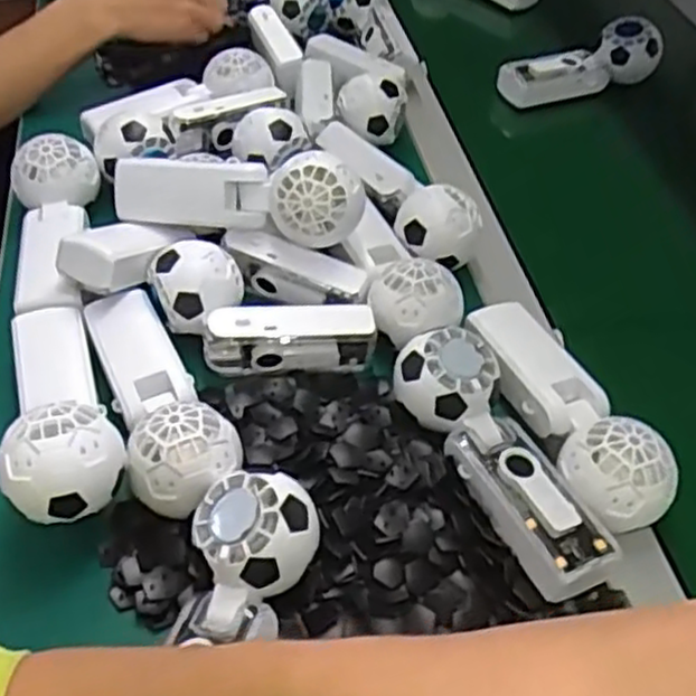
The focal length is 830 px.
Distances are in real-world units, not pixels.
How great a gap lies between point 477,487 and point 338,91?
15.33 inches

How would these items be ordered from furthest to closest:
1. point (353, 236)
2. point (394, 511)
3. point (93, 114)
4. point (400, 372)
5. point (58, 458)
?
point (93, 114) > point (353, 236) > point (400, 372) > point (394, 511) > point (58, 458)

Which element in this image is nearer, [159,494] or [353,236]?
[159,494]

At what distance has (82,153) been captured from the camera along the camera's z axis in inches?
24.49

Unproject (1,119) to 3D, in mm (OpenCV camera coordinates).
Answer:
(-310, -204, 734)

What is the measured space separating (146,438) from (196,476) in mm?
36

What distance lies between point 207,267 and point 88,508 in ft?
0.584

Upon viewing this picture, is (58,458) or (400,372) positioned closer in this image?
(58,458)

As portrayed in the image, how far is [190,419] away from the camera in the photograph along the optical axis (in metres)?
0.454

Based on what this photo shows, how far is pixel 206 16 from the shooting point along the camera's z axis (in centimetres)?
72.6

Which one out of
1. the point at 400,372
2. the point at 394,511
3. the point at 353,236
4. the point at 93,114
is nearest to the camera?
the point at 394,511

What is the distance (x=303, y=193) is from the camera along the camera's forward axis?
53.2 cm

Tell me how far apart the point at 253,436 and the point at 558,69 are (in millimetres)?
520

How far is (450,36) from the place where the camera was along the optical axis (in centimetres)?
100.7

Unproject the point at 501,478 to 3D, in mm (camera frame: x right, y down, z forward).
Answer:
(87, 73, 473)

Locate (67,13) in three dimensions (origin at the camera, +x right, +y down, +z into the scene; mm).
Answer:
(-238, -284, 698)

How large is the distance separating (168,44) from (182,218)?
27.9cm

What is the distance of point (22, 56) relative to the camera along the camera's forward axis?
705 millimetres

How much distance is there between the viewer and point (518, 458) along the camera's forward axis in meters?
0.476

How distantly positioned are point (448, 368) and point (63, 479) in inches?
8.77

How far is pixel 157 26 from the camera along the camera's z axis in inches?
29.66

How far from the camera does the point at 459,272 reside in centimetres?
62.1

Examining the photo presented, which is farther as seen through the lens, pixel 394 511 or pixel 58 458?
pixel 394 511
